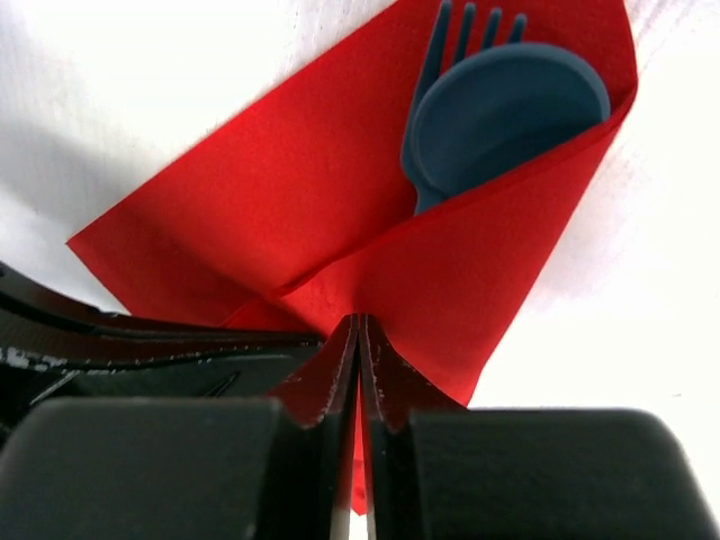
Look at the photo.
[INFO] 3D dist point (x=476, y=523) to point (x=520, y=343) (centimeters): 13.4
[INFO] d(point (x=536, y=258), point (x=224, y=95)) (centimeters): 10.5
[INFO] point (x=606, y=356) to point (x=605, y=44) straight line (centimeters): 9.7
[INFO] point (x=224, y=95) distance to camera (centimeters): 13.0
